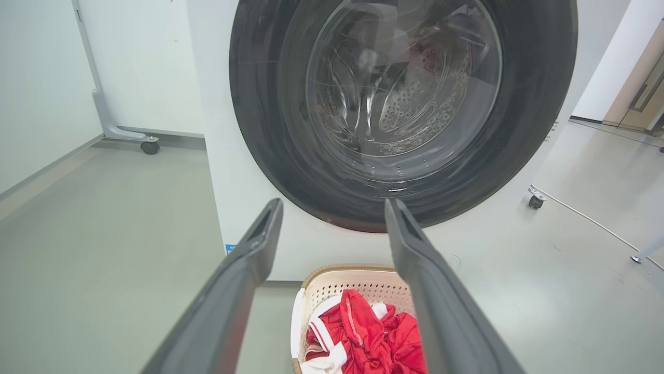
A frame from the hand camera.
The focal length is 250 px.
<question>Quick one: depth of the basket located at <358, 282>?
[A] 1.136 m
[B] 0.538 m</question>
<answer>B</answer>
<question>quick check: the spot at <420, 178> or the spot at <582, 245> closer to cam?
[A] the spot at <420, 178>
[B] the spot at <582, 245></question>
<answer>A</answer>
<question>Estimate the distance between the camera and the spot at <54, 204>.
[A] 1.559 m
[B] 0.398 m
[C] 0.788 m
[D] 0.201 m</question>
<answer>C</answer>
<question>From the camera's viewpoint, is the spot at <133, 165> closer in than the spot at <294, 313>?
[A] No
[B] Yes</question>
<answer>A</answer>
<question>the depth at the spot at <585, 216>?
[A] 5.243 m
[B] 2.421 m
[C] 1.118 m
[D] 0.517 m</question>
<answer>C</answer>
